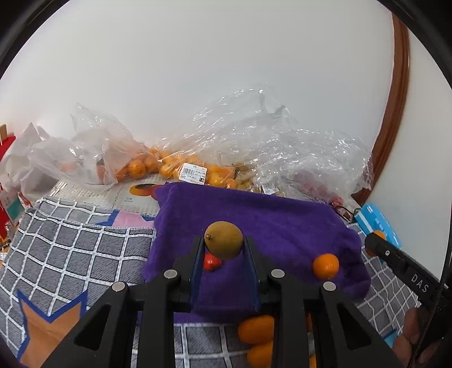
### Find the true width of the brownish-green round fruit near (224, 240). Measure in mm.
27

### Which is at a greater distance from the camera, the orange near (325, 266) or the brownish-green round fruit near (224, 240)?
orange

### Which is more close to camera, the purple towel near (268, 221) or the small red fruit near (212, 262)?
small red fruit

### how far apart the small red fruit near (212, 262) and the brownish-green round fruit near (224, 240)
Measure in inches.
4.0

